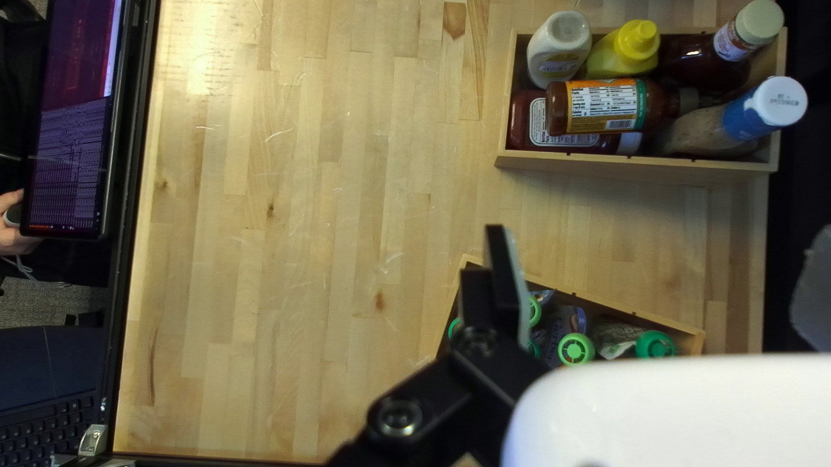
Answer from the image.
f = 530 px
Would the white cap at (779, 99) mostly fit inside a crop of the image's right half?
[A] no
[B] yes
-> B
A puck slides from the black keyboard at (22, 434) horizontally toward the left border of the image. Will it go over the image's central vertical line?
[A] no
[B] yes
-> A
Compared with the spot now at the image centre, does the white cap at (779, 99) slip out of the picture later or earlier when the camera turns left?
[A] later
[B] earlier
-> B
